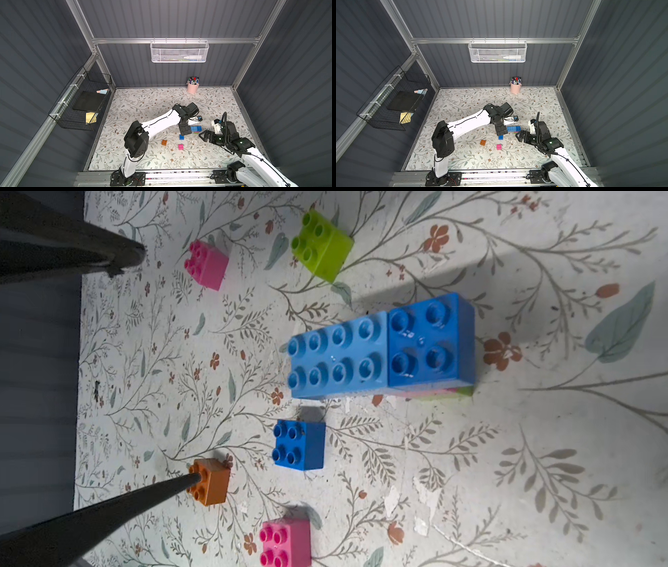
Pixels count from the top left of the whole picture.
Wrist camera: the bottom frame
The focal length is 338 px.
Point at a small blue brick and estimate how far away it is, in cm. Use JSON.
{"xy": [298, 444], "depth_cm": 23.4}
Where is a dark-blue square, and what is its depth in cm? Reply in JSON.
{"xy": [429, 338], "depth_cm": 13.5}
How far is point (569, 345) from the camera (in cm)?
15.7
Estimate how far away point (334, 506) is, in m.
0.24
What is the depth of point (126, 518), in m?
0.13
